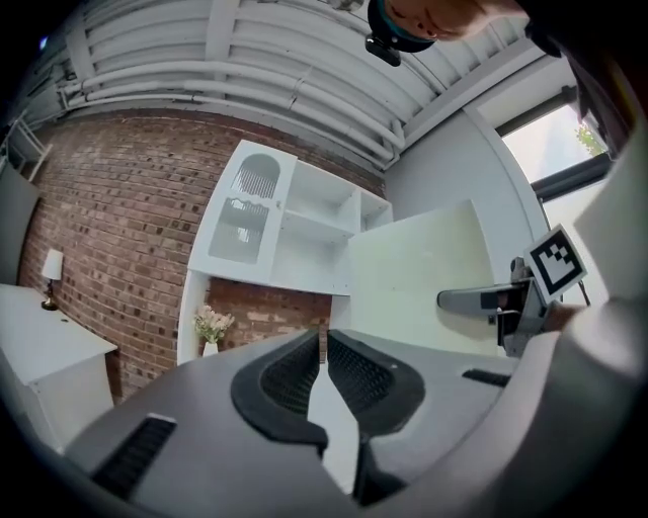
Estimate the camera's range to the spot at <204, 179>. Use cm. Use a full sentence.
The z-distance from the camera to the spot at <204, 179> is 76.6 centimetres.
What depth does the camera see the spot at <206, 154> at, in cm? Use a full sentence.
The image puts the spot at <206, 154> at a depth of 78.8 centimetres.
How distant is the spot at <211, 230> from the spot at <206, 154>, in cm? Use a full sentence.
The distance from the spot at <206, 154> to the spot at <211, 230> is 80.4 centimetres.
Looking at this photo, what's the depth of the spot at <289, 143>, in cm? Use a full sentence.
Along the camera's viewing axis, the spot at <289, 143> is 112.3 centimetres out.
how far away is the spot at <447, 195> from the spot at <243, 124>
Use cm. Use a full sentence.
The real-world distance between the spot at <243, 124> and the spot at <447, 195> is approximately 175.0 centimetres.
What depth does the camera see the spot at <243, 124> at, in cm? Use a full sentence.
Measured from the camera, the spot at <243, 124> is 95.6 centimetres away.
What's the range from the camera to the spot at <447, 195>, in cm? Use a full sentence.
Seen from the camera, the spot at <447, 195> lies at a depth of 94.8 centimetres.
Does the spot at <211, 230> lie beyond 20 centimetres of the camera?
Yes
